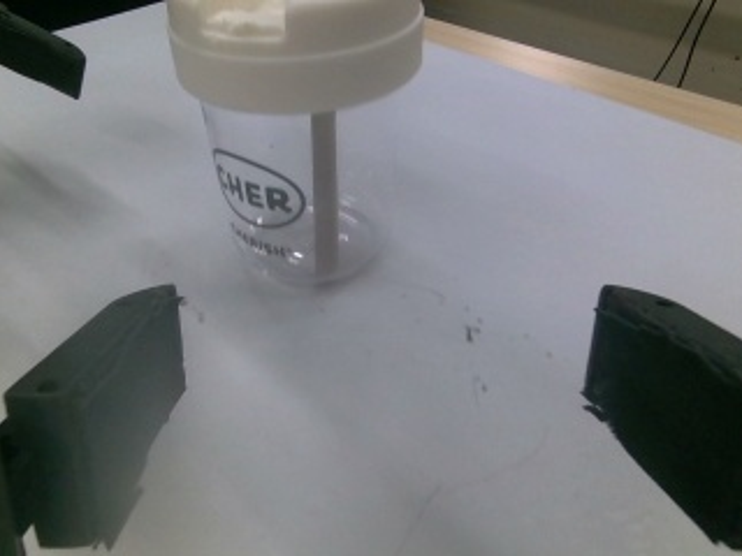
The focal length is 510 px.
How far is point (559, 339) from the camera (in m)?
0.19
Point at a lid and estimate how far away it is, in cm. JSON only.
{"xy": [274, 56], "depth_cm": 13.7}
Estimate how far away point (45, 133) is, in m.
0.32
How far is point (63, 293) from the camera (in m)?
0.22
